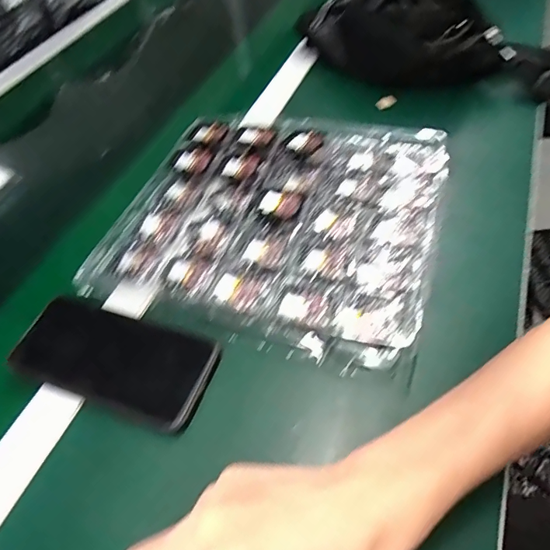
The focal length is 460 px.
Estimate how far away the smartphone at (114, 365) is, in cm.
36.0
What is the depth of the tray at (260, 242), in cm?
44.0
